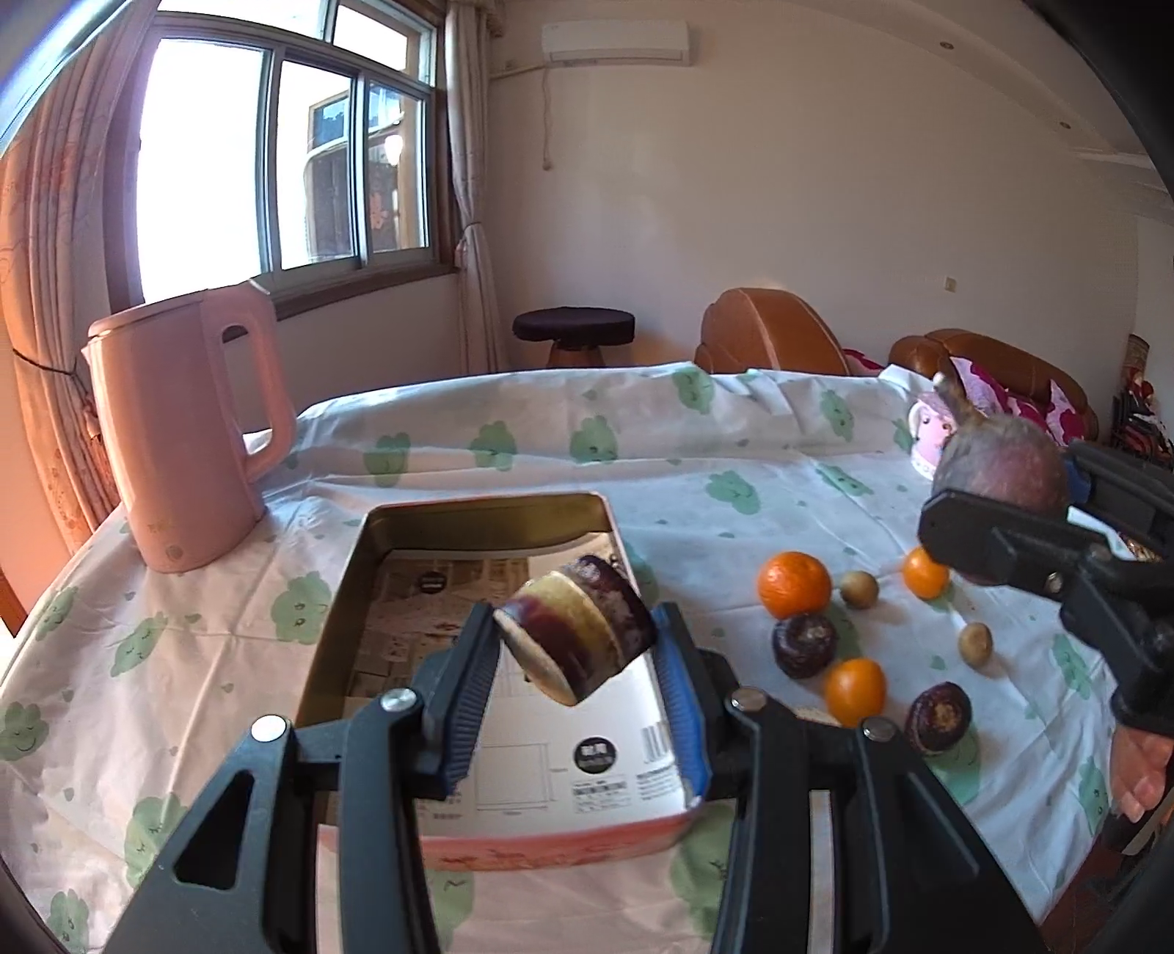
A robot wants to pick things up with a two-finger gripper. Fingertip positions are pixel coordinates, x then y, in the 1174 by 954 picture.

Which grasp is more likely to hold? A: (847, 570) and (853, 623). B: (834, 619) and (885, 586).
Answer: A

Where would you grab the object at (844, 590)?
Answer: [[814, 581], [896, 613]]

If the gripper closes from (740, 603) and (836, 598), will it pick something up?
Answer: Yes

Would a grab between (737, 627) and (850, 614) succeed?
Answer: Yes

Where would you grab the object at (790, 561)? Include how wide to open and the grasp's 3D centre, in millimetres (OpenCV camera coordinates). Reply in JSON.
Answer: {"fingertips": [[735, 633], [851, 607]], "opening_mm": 84, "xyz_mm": [129, 68, 230]}

